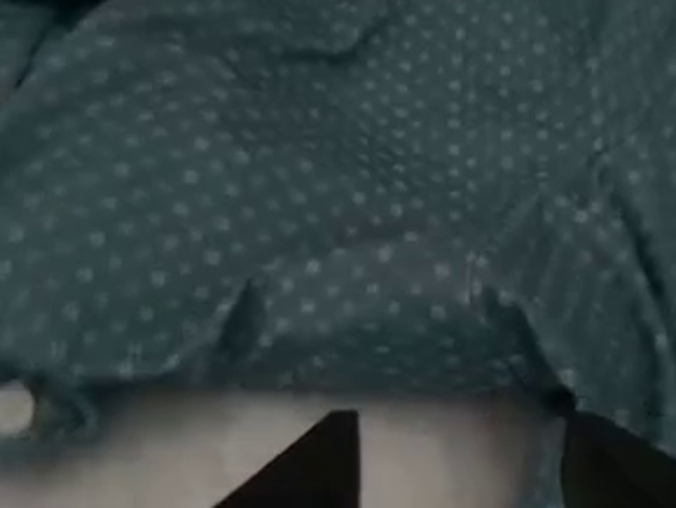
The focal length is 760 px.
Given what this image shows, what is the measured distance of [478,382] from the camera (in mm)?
211

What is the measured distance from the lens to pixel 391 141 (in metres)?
0.26

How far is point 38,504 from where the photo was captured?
20.7 cm

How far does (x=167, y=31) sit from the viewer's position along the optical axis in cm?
24.7

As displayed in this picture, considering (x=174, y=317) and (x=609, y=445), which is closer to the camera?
(x=609, y=445)

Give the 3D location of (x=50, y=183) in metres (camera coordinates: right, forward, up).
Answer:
(-0.077, 0.215, 0.018)

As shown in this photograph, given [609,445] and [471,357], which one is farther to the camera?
[471,357]

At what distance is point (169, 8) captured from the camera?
24.9cm

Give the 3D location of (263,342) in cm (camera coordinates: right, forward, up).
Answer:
(-2.0, 20.4, -2.4)

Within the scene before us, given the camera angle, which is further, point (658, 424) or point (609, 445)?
point (658, 424)

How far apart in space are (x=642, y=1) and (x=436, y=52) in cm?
7.9

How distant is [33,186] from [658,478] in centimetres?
18.4

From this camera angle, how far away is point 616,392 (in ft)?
0.67

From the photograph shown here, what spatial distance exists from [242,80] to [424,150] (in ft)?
0.21

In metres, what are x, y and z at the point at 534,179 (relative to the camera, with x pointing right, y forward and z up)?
(0.066, 0.252, 0.025)

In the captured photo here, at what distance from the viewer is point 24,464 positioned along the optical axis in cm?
21.1

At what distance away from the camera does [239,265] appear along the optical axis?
0.22 metres

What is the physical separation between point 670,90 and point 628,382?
11.8 cm

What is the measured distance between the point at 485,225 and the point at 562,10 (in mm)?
102

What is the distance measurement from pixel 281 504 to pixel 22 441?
15.4 cm

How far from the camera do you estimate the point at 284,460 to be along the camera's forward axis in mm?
88
